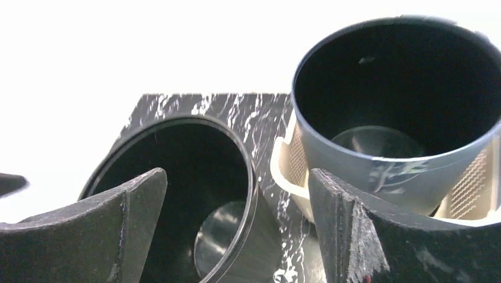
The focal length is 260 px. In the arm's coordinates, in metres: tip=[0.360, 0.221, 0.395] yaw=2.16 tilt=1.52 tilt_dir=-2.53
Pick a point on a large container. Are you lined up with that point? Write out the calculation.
Large container: pixel (397, 84)
Going straight down, the gripper lands at: (315, 276)
Offset right in the picture ≈ 0.191 m
Offset up in the picture ≈ 0.244 m
Picture right, in the arm's axes = (cos(yaw), sin(yaw)) = (cos(2.16), sin(2.16)) = (-0.556, 0.831)
Picture up, in the arm's axes = (-sin(yaw), cos(yaw)) = (-0.831, -0.556)
Move = offset right * picture right + offset up * picture up = 0.191 * (-0.556, 0.831) + 0.244 * (-0.831, -0.556) = (-0.309, 0.023) m
New position = tip + move = (0.360, 0.221) + (-0.309, 0.023) = (0.051, 0.244) m
Distance to move = sqrt((-0.309)^2 + 0.023^2) = 0.310 m
Lined up (within 0.02 m)? 0.310 >= 0.02, so no
